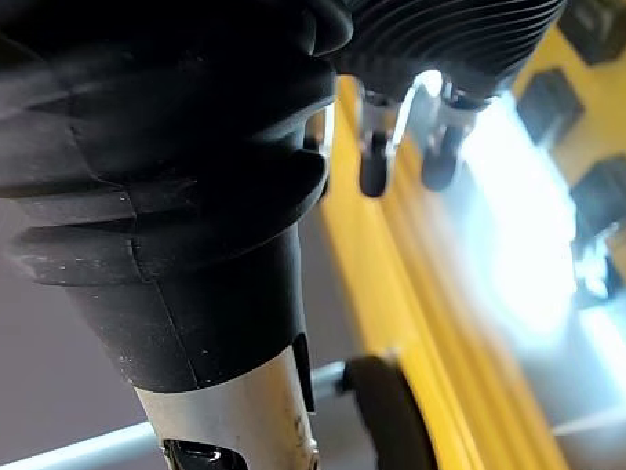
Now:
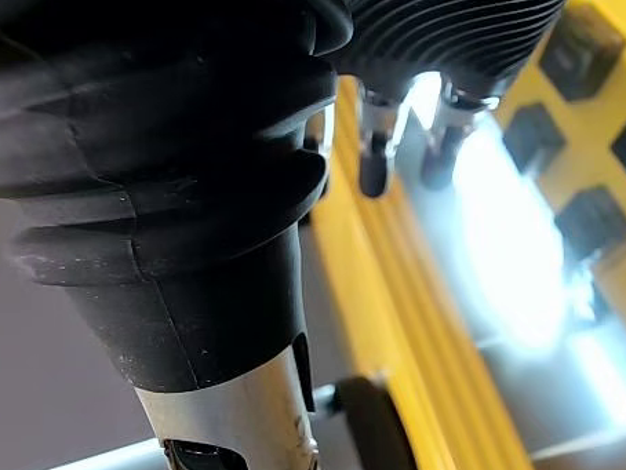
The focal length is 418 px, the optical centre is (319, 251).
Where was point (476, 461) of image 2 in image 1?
[497, 442]
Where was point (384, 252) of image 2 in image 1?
[397, 224]
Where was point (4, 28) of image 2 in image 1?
on the gripper
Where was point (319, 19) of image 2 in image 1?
on the gripper
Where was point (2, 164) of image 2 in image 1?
on the gripper
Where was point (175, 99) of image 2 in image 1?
on the gripper
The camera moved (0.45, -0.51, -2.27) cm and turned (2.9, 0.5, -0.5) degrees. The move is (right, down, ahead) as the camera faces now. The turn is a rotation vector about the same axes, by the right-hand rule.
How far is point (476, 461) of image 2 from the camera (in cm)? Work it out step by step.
Match in image 1: (497, 442)
Lens distortion: small
With the camera's turn undone = (497, 442) rotated by (-2.9, -0.5, 0.5) degrees = (495, 469)
Shift in x = 495 − 476 = 19 px
Pixels from centre = 495 − 319 = 176 px
Depth = (focal length × move right − pixels from centre × move ahead) ÷ shift = (418 × 0.45 − 176 × (-2.27)) ÷ 19 = (188.1 − (-399.52)) ÷ 19 = 587.62 ÷ 19 = 30.9 cm
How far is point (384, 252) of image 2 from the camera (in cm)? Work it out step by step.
Match in image 1: (397, 224)
Lens distortion: small
With the camera's turn undone = (397, 224) rotated by (-2.9, -0.5, 0.5) degrees = (393, 246)
Shift in x = 393 − 384 = 9 px, too small to triangulate
Depth ≈ 37.3 cm
